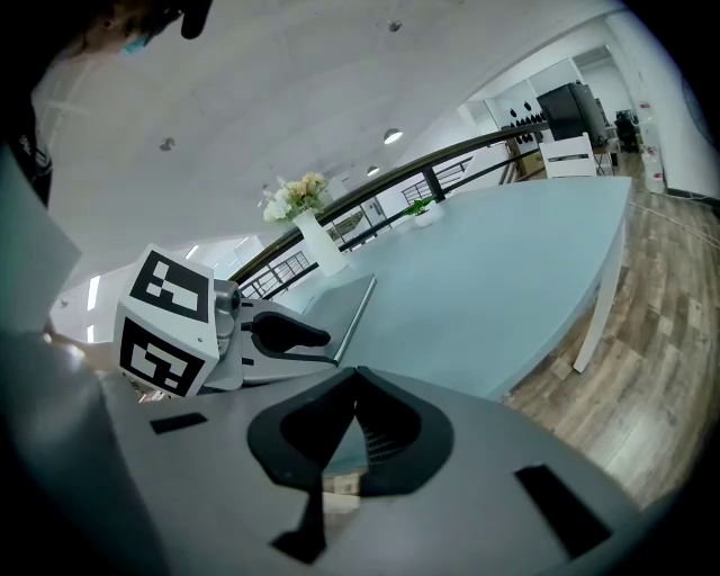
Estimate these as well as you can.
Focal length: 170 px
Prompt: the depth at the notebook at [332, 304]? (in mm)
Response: 331 mm

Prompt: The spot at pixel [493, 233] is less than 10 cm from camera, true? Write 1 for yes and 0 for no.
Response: 0

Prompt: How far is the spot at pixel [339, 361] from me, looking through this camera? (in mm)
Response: 191 mm

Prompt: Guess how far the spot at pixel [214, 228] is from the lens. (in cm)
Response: 285.6 cm

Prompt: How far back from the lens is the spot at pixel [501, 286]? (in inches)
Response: 6.2 in

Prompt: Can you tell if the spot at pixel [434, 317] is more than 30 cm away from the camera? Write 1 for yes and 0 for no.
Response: 0

